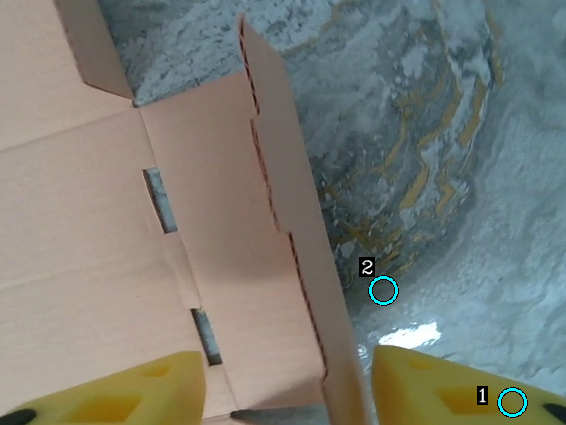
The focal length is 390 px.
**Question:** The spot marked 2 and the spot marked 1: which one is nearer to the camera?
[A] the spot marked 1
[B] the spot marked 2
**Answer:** A

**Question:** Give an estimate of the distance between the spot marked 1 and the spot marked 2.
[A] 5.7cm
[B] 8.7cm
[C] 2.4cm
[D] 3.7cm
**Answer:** A

